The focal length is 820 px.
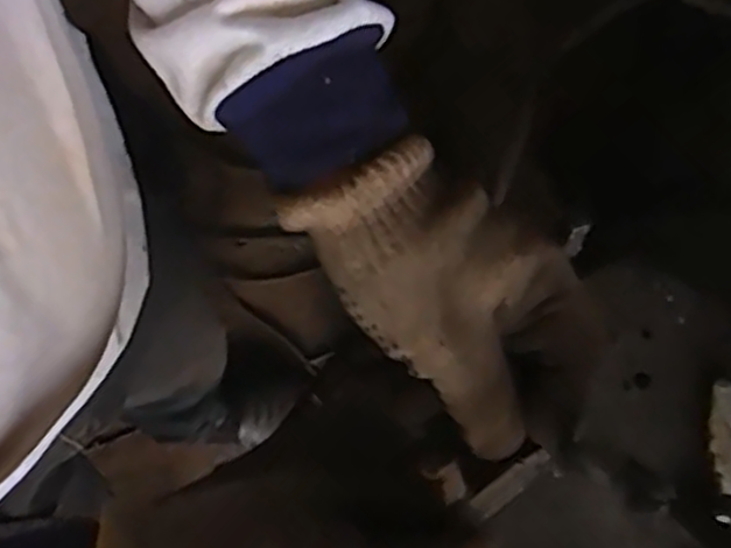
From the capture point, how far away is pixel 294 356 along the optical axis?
119.7 centimetres

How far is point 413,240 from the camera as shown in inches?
11.66

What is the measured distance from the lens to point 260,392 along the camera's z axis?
112.5cm

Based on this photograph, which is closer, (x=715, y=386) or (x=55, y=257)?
(x=55, y=257)

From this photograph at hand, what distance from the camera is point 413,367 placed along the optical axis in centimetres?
30.1

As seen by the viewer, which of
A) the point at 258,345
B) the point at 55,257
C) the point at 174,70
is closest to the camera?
the point at 55,257

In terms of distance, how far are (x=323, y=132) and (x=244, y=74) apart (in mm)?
35

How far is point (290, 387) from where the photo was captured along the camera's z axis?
1.133 metres

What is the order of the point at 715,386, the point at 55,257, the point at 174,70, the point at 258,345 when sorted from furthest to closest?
the point at 258,345 > the point at 715,386 > the point at 174,70 > the point at 55,257

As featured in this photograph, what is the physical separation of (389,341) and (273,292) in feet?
3.135

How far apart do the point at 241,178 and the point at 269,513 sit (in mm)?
1020

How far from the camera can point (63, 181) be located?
0.923ft

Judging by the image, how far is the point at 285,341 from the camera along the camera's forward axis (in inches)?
47.62

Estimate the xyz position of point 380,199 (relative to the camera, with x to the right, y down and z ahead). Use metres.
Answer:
(0.005, -0.027, 0.296)

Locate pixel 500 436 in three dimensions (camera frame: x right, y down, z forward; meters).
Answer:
(0.054, 0.064, 0.325)

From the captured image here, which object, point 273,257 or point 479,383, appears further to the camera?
point 273,257

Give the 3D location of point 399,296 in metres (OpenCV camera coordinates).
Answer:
(0.012, 0.008, 0.293)

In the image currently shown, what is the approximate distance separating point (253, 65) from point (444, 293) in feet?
0.343

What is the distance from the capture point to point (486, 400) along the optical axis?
30.9 cm

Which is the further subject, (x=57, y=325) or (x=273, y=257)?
(x=273, y=257)

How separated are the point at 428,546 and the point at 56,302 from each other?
0.156 m

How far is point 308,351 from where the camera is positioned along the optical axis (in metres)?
1.209

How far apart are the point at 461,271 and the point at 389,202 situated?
0.118 ft
